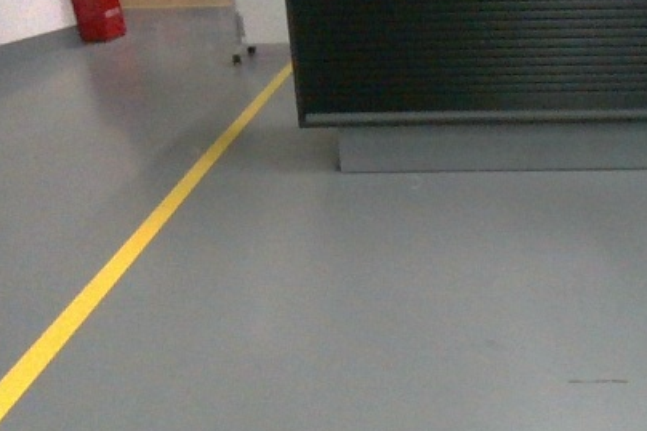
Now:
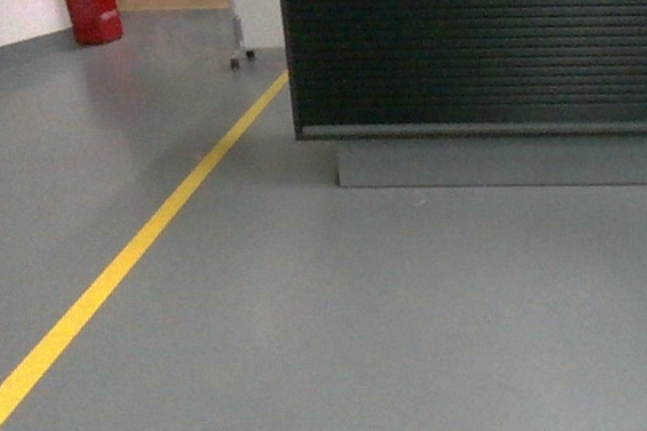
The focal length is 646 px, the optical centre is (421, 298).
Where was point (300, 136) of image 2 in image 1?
[303, 124]
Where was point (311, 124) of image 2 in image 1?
[314, 112]
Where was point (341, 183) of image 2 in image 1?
[342, 169]
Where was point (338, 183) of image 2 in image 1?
[339, 169]
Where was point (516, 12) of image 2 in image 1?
[507, 5]
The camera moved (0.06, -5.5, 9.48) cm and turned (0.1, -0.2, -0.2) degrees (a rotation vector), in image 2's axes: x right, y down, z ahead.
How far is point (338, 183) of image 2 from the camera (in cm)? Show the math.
Same point in image 1: (339, 169)
Lens distortion: small
Without the rotation = (339, 169) rotated by (-0.1, 0.2, 0.2) degrees = (342, 170)
Parallax in y = 170 - 183 = -13 px
Pixels from centre = 170 - 298 = -128 px
Depth = (focal length * move down - pixels from centre * move ahead) / parallax = (646 * (-5.5) - (-128) * 9.48) / (-13) = (-3553 - (-1213.44)) / (-13) = -2339.56 / (-13) = 180.0 cm
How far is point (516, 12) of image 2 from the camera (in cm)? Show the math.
Same point in image 1: (507, 5)
Lens distortion: small
Without the rotation = (507, 5) rotated by (-0.1, 0.2, 0.2) degrees = (510, 7)
Parallax in x = 510 - 516 = -6 px, too small to triangulate
Depth by eye ~ 146.6 cm
